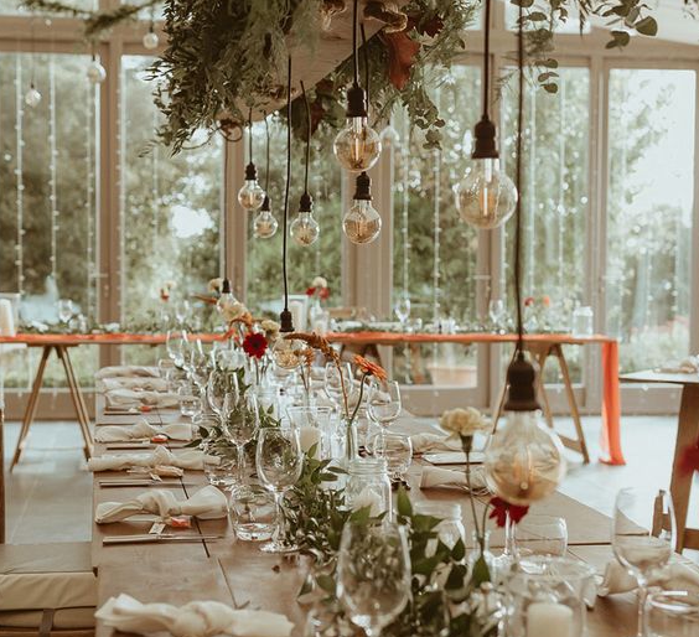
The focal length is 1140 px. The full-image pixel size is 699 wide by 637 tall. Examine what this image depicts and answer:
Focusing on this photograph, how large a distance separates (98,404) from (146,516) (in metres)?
2.22

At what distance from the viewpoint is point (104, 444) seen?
12.0 ft

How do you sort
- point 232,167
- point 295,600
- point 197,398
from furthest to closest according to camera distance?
point 232,167 → point 197,398 → point 295,600

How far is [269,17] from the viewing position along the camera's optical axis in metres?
2.43

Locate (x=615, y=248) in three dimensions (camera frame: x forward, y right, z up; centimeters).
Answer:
(1031, 240, 63)

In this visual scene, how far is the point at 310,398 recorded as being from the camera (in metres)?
3.52

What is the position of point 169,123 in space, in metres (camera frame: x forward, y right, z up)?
(3.75, -0.60, 0.65)

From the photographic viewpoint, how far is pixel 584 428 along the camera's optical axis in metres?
9.53

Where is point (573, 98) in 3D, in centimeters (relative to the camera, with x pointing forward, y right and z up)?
(1031, 203, 200)

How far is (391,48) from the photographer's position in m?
3.07

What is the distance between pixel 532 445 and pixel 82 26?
872cm

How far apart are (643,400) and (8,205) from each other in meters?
5.85

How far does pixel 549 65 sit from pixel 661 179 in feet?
27.4

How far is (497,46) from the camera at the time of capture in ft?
33.6

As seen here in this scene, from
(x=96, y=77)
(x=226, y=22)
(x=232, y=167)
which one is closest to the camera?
(x=226, y=22)

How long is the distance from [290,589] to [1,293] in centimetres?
798

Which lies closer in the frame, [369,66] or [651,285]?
[369,66]

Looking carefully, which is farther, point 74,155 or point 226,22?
point 74,155

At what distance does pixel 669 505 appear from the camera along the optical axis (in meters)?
2.04

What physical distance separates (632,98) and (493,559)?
8.88 metres

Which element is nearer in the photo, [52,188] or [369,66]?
[369,66]

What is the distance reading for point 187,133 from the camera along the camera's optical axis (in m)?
3.64

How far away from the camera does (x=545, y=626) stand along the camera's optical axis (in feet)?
4.87
